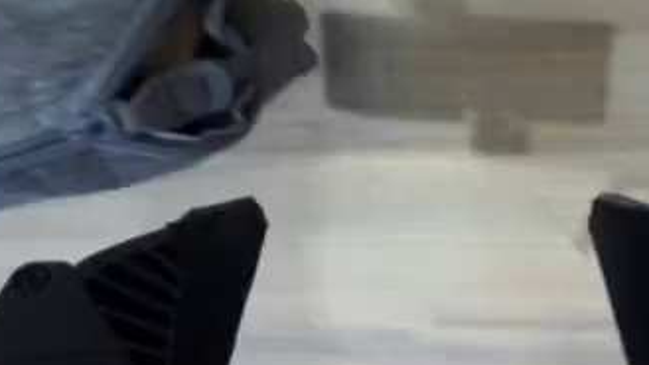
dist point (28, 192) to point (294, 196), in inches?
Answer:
4.1 in.
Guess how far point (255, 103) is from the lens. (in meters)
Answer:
0.257 m.
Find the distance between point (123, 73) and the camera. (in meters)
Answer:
0.228 m.
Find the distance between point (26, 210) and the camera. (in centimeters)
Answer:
37.0 cm.
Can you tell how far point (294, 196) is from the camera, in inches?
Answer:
12.6 in.
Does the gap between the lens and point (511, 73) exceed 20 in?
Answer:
No.
